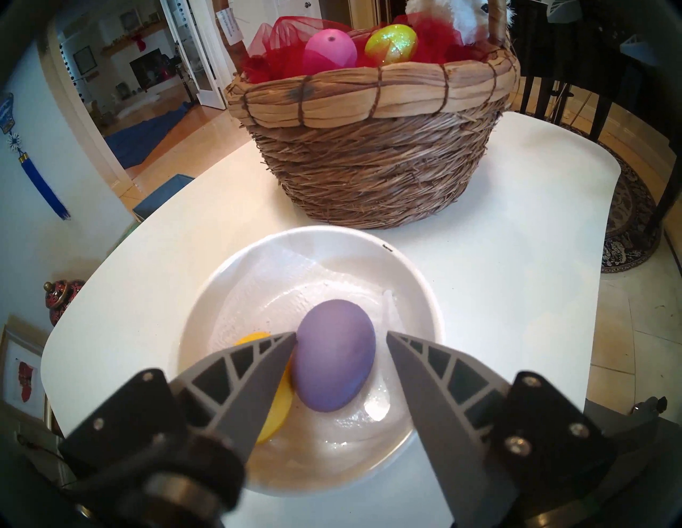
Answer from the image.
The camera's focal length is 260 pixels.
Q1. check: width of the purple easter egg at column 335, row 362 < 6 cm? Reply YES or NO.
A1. YES

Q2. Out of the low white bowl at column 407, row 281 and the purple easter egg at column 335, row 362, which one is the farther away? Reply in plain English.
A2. Checking the low white bowl at column 407, row 281 against the purple easter egg at column 335, row 362, the farther from the camera turns out to be the low white bowl.

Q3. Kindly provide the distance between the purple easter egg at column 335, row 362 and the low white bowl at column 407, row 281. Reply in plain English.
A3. The distance from the purple easter egg at column 335, row 362 to the low white bowl at column 407, row 281 is 6.0 cm.

